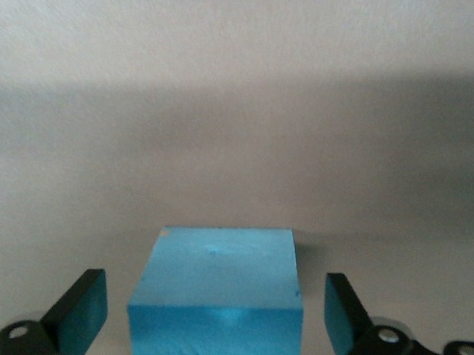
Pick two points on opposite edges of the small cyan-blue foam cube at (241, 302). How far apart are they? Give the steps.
True span ≈ 5.9 cm
Opposite edges: (129, 302), (302, 302)
Span in pixels = 302 - 129 = 173 px
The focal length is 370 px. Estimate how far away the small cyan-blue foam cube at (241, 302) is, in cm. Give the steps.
Distance = focal length * true span / span in pixels = 370 * 5.9 / 173 = 12.6 cm
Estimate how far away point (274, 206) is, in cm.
17.4
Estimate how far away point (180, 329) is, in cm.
12.6
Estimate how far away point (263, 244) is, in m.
0.16
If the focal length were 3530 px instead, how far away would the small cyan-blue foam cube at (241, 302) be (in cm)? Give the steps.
Distance = focal length * true span / span in pixels = 3530 * 5.9 / 173 = 120.4 cm
